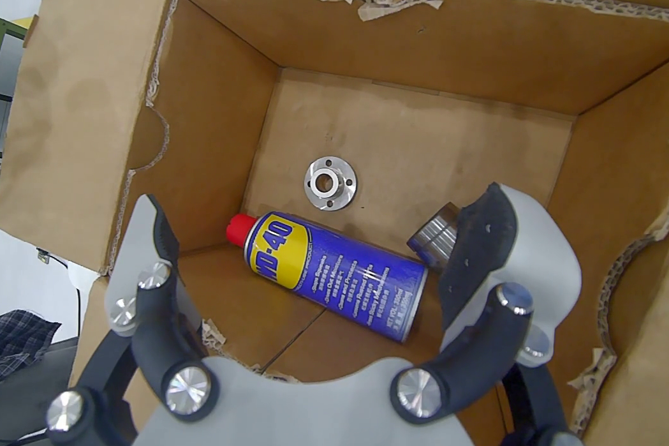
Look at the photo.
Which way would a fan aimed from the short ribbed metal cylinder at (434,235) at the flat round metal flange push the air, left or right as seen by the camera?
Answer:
left
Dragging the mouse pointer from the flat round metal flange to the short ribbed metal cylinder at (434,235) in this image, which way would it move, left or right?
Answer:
right
